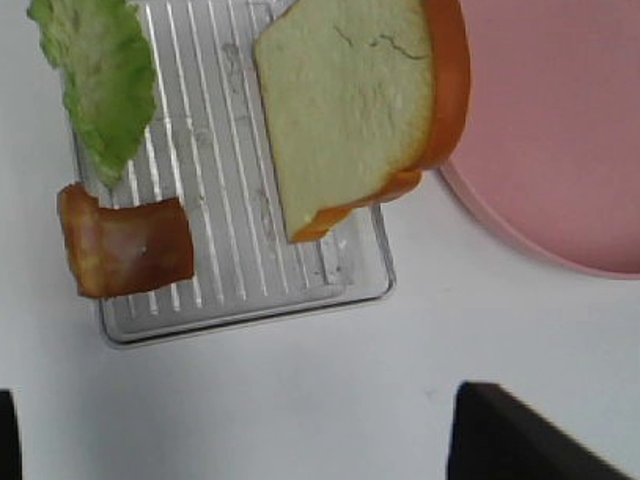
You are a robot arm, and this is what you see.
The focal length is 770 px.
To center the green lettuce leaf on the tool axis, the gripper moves 6.2 cm left and 2.7 cm up.
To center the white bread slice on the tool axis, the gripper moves 5.6 cm right and 2.6 cm up.
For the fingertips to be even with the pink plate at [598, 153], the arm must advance 31.7 cm.
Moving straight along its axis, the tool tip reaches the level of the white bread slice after 21.5 cm.
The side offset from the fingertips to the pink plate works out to 20.7 cm right.
